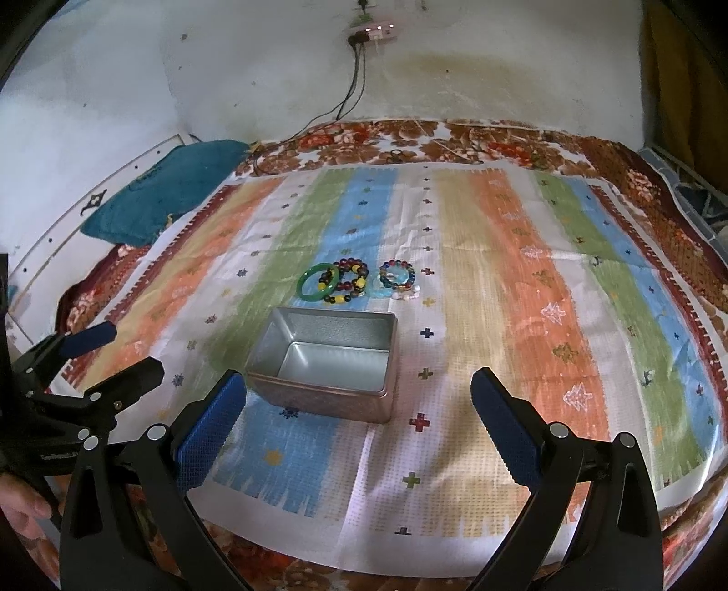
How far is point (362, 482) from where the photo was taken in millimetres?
214

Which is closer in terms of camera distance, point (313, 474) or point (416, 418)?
point (313, 474)

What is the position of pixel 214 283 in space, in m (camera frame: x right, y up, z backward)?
(-0.273, 0.025, -0.463)

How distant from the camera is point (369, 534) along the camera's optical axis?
17.5 centimetres

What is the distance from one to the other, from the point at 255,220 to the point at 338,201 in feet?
0.665

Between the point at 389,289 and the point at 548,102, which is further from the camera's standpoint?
the point at 548,102

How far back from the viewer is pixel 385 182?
2.151ft

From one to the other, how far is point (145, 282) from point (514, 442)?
71.8 centimetres

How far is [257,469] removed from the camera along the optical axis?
9.00 inches

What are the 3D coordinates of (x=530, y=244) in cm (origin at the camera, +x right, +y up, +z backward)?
(29.9, 9.5, -43.0)

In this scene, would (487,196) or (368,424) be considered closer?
(368,424)

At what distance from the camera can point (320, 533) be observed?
177 millimetres

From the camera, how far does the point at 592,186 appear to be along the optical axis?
22.77 inches

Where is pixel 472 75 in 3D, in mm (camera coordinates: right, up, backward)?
(384, 778, -692)

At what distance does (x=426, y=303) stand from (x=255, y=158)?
3.054 feet

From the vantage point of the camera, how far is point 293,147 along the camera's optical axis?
3.043 ft

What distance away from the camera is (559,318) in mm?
317

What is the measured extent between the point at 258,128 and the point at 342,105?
15.10 inches

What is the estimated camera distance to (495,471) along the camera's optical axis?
0.202m

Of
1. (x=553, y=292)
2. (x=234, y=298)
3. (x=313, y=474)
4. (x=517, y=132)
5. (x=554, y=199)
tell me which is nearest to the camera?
(x=313, y=474)

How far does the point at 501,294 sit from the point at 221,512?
1.423ft

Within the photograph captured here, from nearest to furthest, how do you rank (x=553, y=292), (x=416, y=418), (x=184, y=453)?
(x=184, y=453) → (x=416, y=418) → (x=553, y=292)

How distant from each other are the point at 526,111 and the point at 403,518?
1172mm
